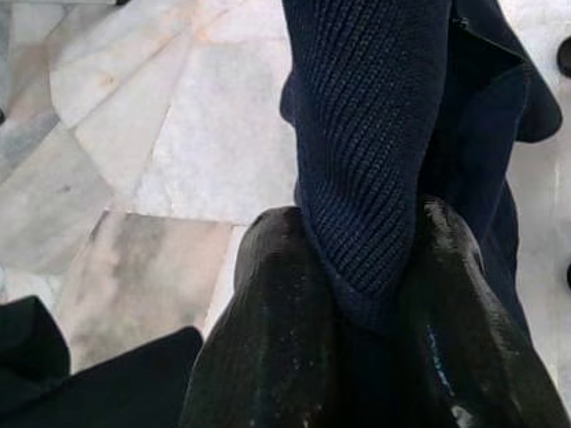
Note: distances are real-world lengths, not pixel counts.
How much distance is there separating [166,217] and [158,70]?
271 mm

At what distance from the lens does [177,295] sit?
37.44 inches

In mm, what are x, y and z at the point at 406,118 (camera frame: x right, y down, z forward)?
(14, -11, 64)

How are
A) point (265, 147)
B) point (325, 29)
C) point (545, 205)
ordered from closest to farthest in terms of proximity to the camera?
1. point (325, 29)
2. point (545, 205)
3. point (265, 147)

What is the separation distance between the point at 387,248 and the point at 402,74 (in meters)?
0.021

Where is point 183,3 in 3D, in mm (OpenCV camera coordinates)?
(-186, -384, 1006)

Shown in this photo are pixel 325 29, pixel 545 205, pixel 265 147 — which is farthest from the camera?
pixel 265 147

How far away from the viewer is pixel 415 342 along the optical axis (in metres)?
0.061

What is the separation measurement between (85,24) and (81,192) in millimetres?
339

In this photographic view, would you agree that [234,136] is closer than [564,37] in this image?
No

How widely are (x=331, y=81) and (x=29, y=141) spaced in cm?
120.0

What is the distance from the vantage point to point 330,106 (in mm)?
64

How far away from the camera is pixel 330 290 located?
2.68 inches

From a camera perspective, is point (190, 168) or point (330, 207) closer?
point (330, 207)

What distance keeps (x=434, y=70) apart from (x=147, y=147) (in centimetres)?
98.5

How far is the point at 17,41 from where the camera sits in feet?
3.888

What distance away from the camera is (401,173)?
0.214 feet

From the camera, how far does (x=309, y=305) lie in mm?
64

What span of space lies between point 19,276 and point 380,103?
117.5 centimetres

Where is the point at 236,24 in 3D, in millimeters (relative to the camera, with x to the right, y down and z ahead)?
(-84, -329, 954)

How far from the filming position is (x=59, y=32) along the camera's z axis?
1.133 m

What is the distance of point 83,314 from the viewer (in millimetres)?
1030

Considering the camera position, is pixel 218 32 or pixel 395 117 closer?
pixel 395 117
